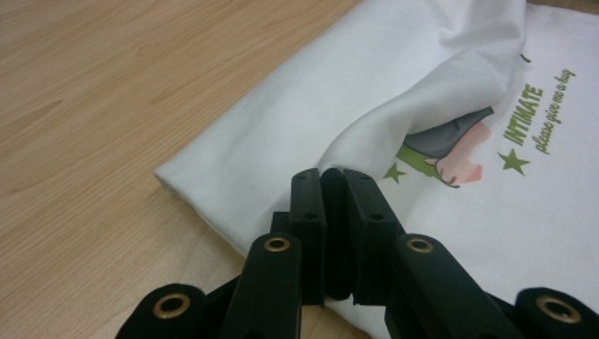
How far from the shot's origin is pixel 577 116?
0.195m

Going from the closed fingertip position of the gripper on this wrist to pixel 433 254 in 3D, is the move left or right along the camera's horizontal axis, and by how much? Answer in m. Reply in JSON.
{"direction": "right", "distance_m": 0.019}

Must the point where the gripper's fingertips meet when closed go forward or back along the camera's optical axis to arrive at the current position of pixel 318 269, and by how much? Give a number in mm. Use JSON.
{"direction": "back", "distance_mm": 40}

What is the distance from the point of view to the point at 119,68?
0.231 m

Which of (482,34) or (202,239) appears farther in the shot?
(482,34)

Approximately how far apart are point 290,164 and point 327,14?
0.183 meters

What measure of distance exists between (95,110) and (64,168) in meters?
0.048

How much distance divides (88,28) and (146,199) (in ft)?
0.667

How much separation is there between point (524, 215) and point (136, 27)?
0.317 m

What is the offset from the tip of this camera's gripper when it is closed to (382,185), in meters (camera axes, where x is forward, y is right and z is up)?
(0.049, 0.034, -0.001)

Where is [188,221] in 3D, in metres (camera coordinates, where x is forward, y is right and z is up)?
(0.152, -0.055, -0.025)

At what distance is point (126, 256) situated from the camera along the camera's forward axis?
14.2 centimetres

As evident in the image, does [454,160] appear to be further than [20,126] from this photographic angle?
No

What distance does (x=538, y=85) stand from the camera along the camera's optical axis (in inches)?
8.36

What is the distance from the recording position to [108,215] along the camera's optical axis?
0.156 metres

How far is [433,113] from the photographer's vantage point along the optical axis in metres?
0.166

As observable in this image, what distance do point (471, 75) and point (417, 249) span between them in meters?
0.160

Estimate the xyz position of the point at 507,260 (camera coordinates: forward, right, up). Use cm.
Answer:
(13.9, 9.5, -4.2)

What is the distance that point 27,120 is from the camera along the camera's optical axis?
0.198m

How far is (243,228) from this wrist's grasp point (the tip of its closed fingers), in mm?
41

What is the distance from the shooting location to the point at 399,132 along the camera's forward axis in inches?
5.88

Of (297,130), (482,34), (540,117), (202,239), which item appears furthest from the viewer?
(482,34)

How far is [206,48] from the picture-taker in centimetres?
24.6

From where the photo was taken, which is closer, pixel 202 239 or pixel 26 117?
pixel 202 239

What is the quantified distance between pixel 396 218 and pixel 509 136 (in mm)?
153

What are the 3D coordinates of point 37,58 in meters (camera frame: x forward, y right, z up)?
(0.239, -0.206, 0.088)

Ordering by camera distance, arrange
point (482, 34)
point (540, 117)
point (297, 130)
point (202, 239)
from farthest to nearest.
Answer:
point (482, 34)
point (540, 117)
point (297, 130)
point (202, 239)
